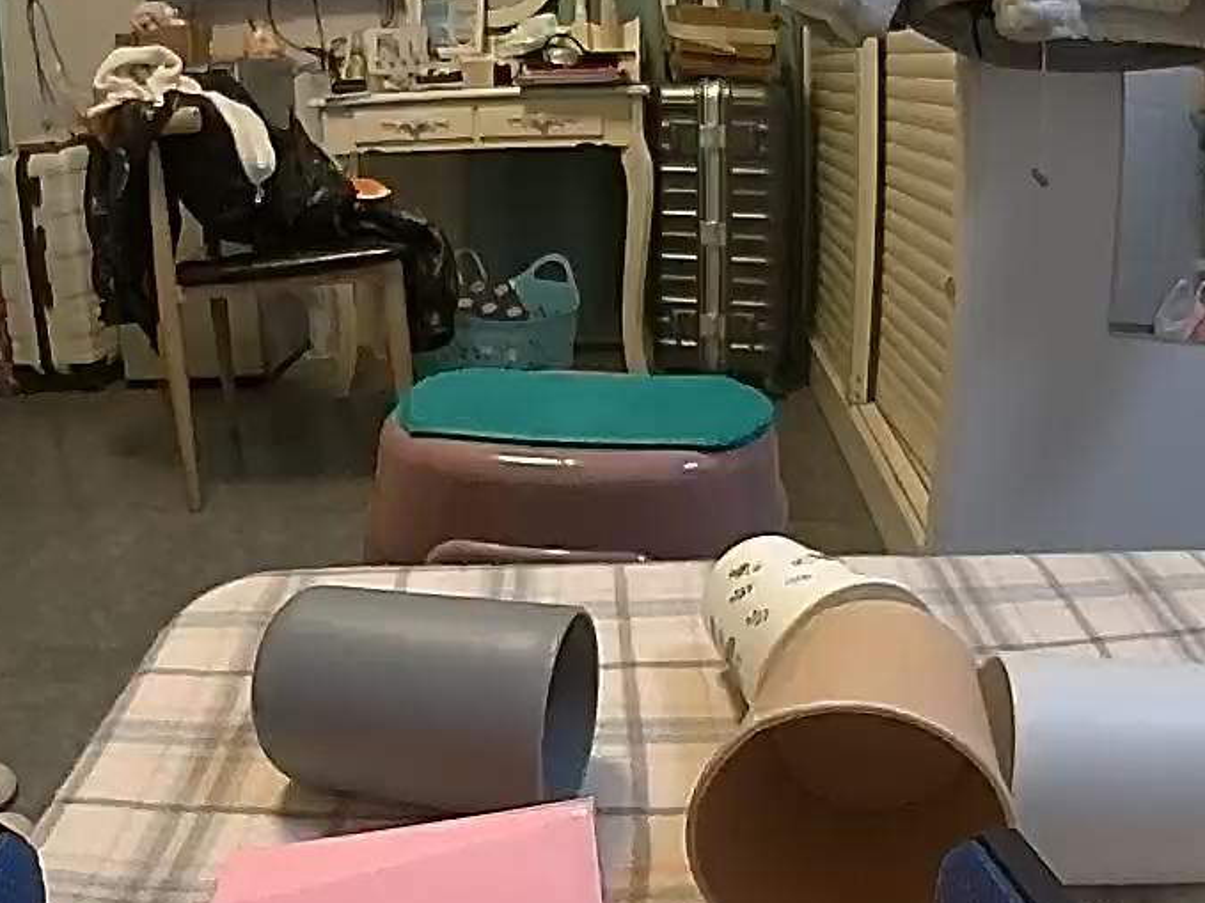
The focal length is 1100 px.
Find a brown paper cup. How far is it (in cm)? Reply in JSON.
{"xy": [849, 820], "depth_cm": 32.8}
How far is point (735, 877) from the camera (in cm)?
28.9
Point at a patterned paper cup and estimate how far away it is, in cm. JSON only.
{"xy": [769, 607], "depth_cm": 35.6}
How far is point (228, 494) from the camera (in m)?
2.008
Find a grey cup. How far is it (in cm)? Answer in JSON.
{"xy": [426, 699], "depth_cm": 32.3}
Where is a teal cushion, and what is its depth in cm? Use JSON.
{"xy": [588, 410], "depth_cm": 87.7}
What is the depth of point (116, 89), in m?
1.719
